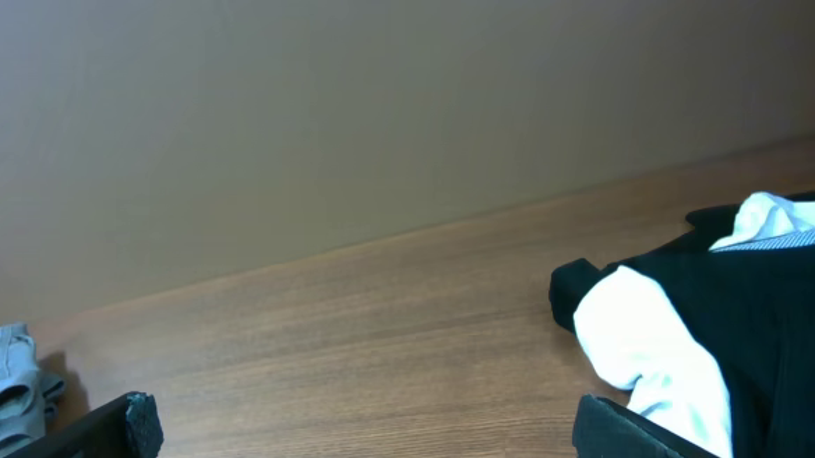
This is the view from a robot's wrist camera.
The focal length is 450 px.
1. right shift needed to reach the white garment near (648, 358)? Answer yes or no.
yes
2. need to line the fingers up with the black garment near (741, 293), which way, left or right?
right
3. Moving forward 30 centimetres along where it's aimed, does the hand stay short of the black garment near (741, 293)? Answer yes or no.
no
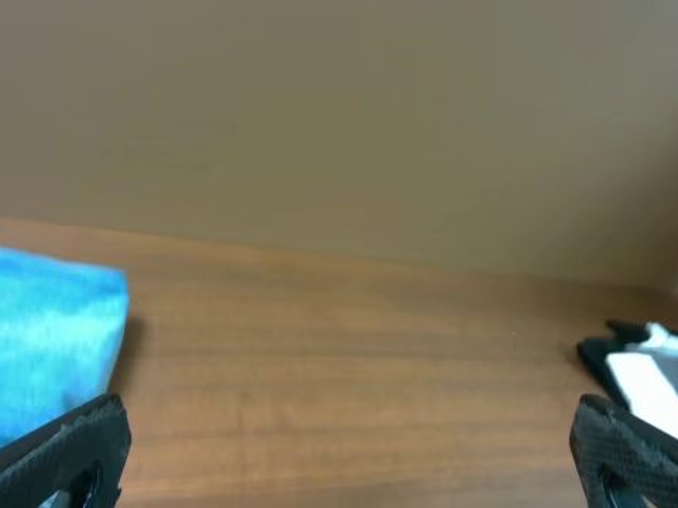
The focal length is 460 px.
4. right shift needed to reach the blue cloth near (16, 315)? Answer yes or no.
no
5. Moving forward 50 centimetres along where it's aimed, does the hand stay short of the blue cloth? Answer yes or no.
no
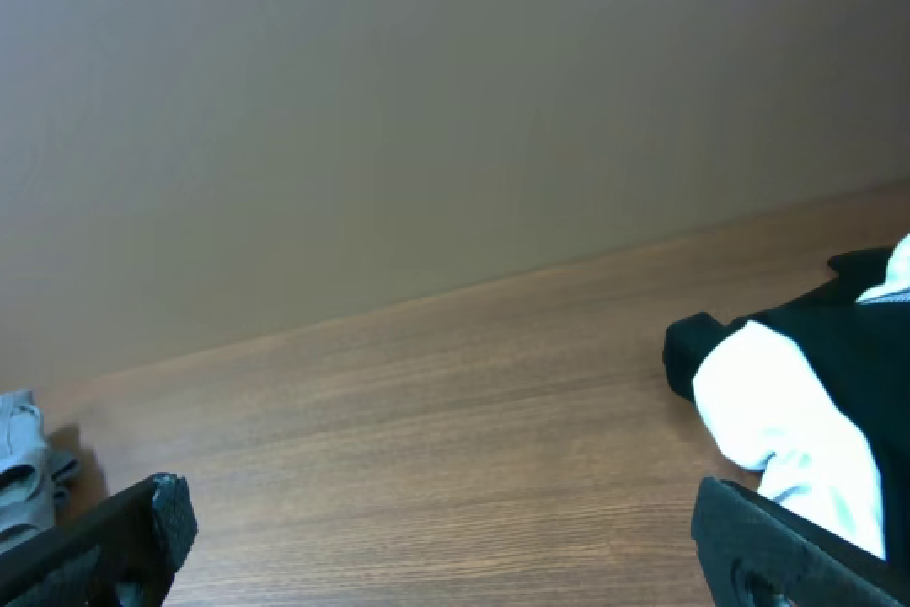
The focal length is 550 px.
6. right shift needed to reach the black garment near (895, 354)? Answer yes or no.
yes
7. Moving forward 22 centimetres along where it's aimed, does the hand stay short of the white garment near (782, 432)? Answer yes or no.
no
